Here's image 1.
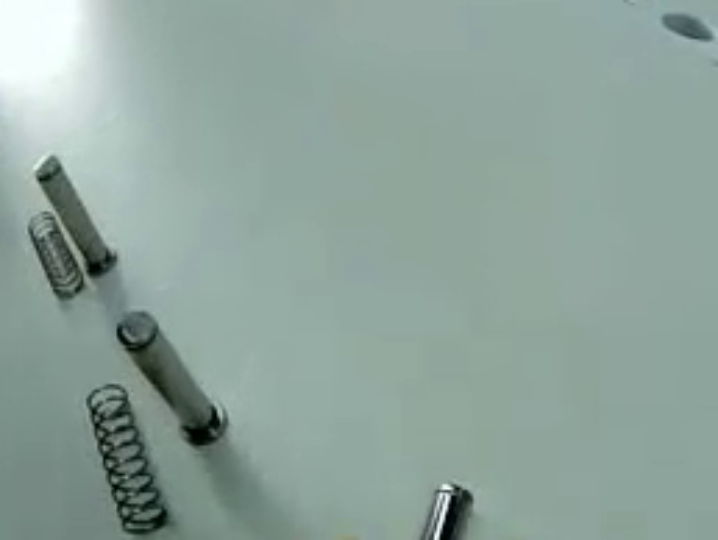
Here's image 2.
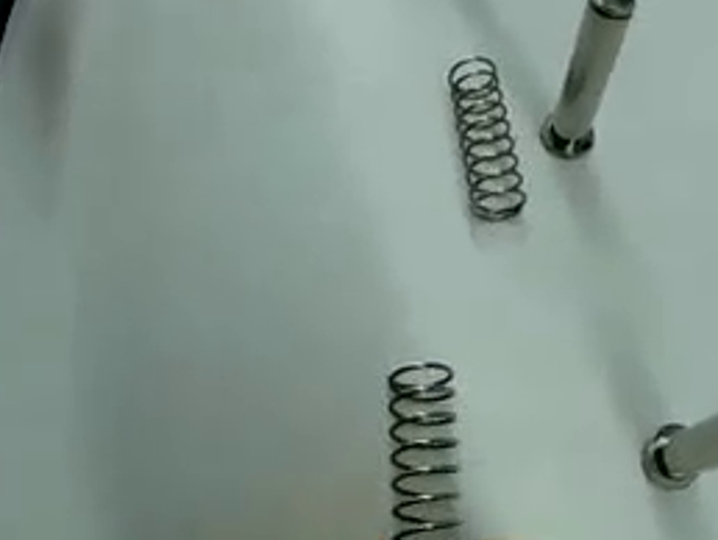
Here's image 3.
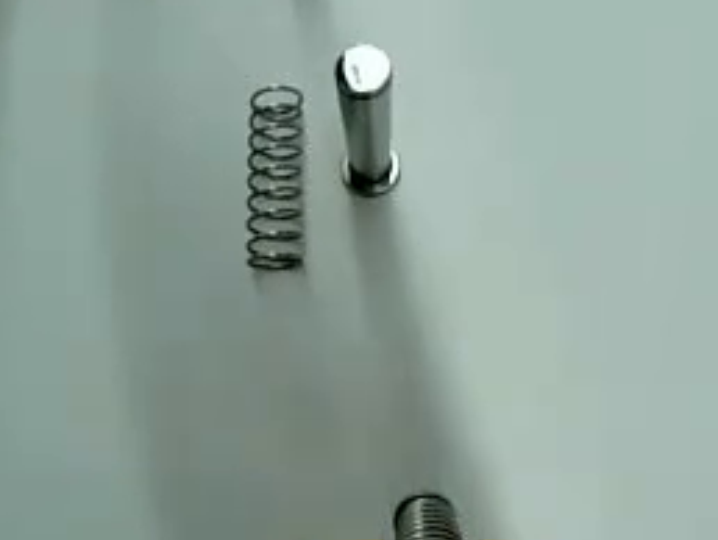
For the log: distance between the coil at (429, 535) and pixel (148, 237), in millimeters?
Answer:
114
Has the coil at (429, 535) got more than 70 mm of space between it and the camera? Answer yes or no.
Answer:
Yes.
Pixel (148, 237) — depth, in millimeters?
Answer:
167
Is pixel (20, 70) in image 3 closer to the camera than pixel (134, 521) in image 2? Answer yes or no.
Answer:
No.
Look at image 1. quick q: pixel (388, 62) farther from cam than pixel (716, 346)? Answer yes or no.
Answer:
Yes.
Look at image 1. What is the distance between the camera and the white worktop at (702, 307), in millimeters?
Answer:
195
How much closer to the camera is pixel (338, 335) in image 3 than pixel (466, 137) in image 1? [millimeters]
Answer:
115
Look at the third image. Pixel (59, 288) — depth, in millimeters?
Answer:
166
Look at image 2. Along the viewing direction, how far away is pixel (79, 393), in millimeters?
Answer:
150
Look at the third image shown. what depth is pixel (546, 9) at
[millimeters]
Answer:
176
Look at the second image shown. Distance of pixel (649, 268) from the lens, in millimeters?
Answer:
150
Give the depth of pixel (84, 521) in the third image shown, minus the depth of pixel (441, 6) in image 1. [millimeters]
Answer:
-221
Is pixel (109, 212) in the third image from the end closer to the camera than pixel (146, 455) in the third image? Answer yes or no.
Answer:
No.
